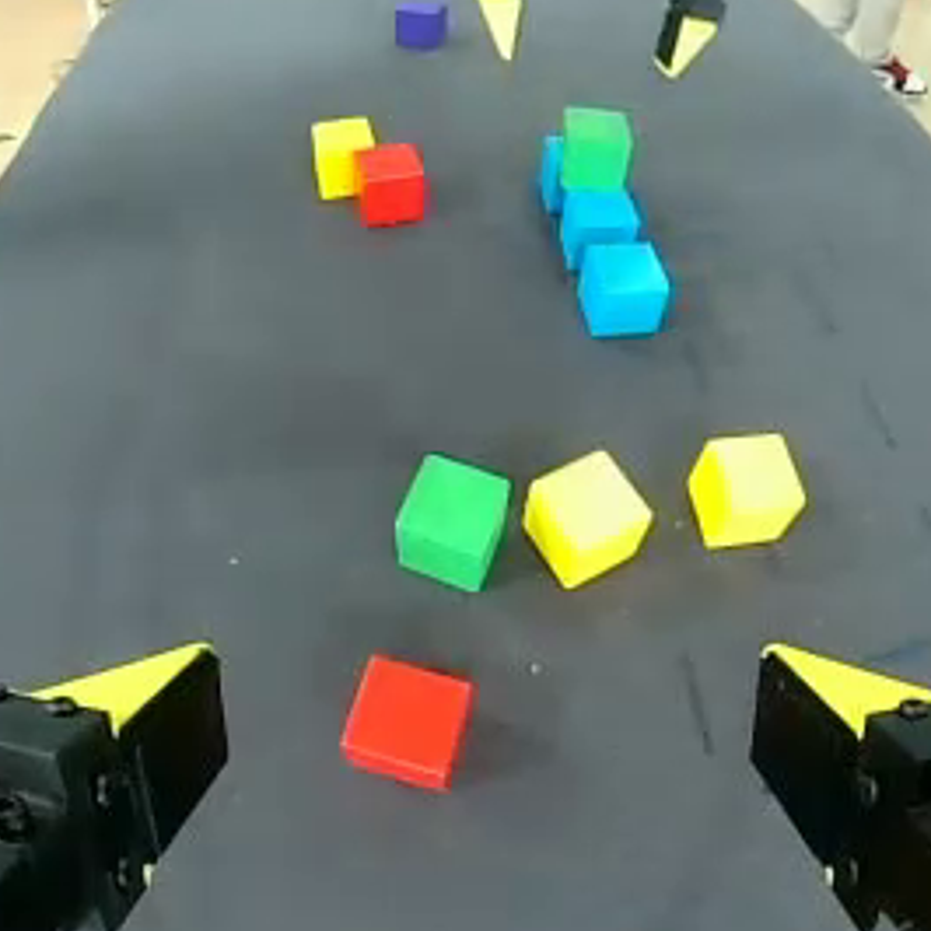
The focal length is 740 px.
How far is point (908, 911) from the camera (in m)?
0.06
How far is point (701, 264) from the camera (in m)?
0.37
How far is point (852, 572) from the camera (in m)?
0.26
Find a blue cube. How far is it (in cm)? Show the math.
Pixel: (621, 274)
Edge pixels: (623, 243), (623, 334)
Apparent span = 334 - 243 = 91 px
Actual span ≈ 4.0 cm
Distance from the camera = focal length · actual span / apparent span = 740 · 4.0 / 91 = 32.5 cm
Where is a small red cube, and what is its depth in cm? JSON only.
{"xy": [411, 712], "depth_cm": 19.2}
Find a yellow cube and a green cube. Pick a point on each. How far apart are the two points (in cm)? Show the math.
Yellow cube: at (747, 491), depth ≈ 24.8 cm
Green cube: at (449, 519), depth ≈ 23.2 cm
Offset across the image ≈ 10.1 cm
Depth offset = 24.8 - 23.2 = 1.6 cm
Total distance = √(offset across the image² + depth offset²) = √(10.1² + 1.6²) = 10.2 cm
